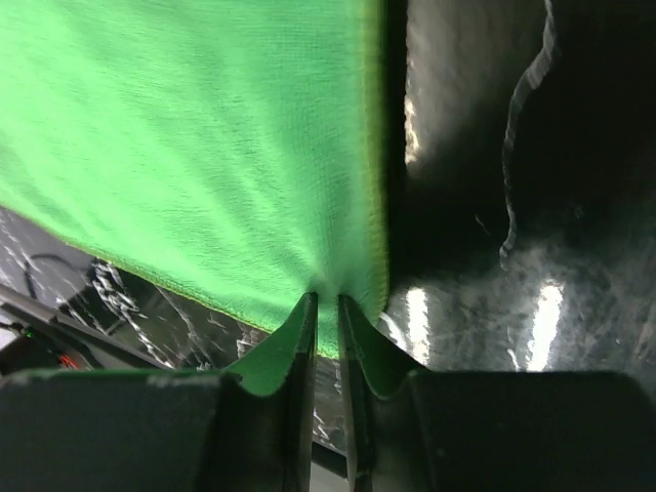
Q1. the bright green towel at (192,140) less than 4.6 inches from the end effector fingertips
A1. Yes

